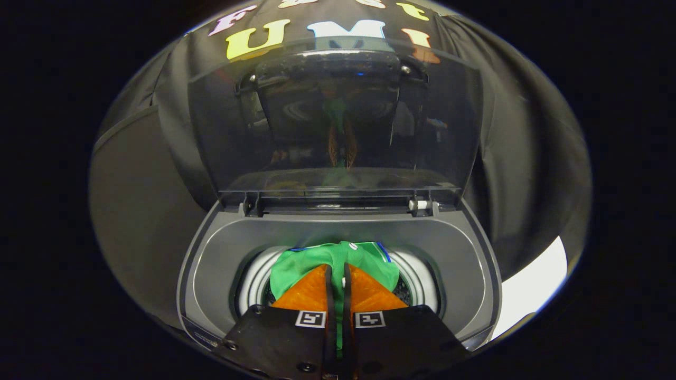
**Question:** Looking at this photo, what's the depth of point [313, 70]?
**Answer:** about 11.3 cm

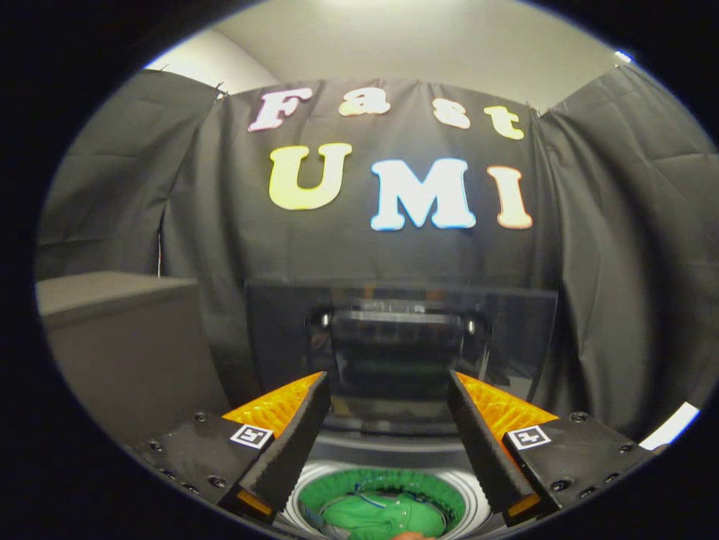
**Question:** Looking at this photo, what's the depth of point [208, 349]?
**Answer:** about 29.4 cm

